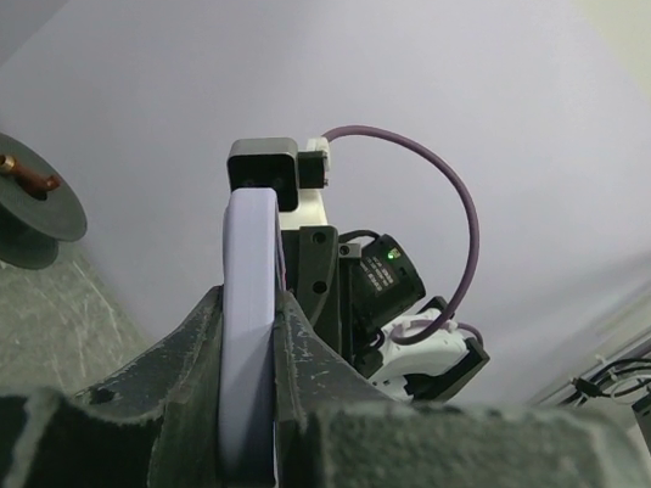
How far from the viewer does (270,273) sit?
0.399ft

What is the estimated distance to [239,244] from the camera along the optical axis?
0.125 metres

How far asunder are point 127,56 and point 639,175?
2.836 ft

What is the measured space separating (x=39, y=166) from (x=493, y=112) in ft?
2.332

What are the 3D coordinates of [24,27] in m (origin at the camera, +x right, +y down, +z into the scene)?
(-0.521, -0.376, 0.856)

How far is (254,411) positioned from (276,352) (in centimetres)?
1.7

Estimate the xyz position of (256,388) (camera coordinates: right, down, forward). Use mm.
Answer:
(-14, 30, 107)

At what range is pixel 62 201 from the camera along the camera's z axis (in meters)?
0.745

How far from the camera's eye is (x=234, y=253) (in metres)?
0.123

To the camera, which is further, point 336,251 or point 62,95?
point 62,95

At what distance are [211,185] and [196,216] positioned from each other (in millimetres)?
57

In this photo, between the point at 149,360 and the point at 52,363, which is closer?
the point at 149,360

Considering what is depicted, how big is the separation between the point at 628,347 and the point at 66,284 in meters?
0.824

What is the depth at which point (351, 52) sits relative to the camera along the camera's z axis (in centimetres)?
86.0

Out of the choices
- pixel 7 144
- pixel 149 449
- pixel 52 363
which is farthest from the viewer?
pixel 7 144

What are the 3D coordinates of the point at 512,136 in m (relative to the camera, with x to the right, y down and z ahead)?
(0.297, -0.171, 0.867)

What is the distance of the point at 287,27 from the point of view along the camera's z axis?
859 millimetres

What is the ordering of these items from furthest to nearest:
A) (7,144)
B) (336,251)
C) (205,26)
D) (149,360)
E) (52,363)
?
(205,26), (7,144), (52,363), (336,251), (149,360)

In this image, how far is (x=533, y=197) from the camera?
2.862 ft

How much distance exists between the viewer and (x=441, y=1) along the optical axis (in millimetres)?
855

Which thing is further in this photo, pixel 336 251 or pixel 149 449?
pixel 336 251

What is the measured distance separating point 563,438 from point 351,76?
87.5 centimetres

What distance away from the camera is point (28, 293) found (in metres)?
0.648
